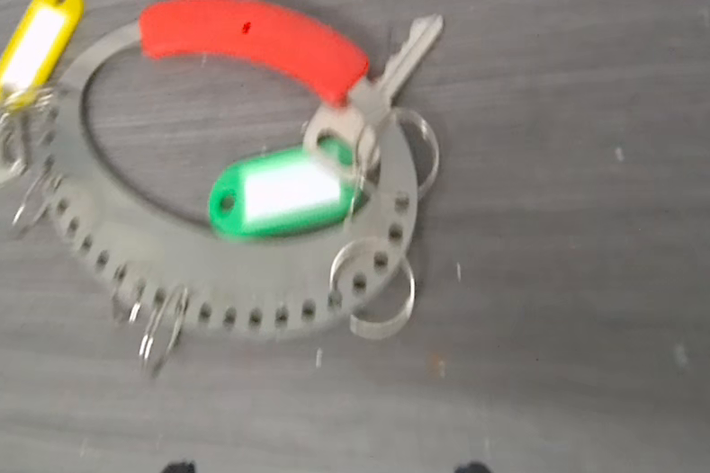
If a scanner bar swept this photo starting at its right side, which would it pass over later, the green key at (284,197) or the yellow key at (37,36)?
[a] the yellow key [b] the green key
[a] the yellow key
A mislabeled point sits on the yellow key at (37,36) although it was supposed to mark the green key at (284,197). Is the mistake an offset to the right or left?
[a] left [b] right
[a] left
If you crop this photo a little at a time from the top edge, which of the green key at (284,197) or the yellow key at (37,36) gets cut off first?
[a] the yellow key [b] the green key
[a] the yellow key
